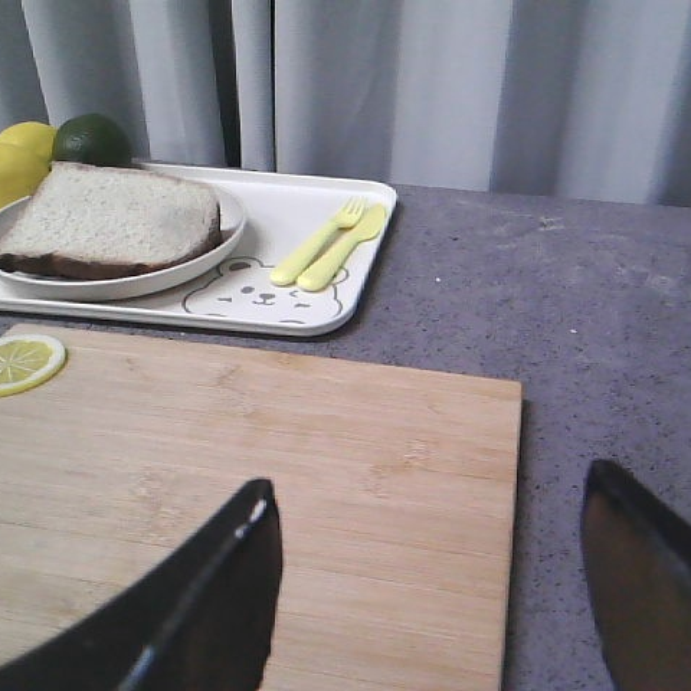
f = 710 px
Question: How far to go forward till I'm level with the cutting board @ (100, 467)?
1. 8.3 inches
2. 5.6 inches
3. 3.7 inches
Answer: 1. 8.3 inches

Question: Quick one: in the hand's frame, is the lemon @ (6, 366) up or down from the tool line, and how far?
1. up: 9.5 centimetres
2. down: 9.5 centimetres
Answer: 2. down: 9.5 centimetres

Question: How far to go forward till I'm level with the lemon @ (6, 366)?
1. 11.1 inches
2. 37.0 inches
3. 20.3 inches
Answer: 1. 11.1 inches

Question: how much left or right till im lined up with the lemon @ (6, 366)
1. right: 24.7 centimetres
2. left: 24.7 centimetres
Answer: 2. left: 24.7 centimetres

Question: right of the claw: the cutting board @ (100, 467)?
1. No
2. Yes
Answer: 1. No

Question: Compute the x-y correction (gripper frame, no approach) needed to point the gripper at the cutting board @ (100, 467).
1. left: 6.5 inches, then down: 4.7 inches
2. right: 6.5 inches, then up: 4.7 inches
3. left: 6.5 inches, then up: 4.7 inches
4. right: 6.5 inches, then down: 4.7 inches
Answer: 1. left: 6.5 inches, then down: 4.7 inches

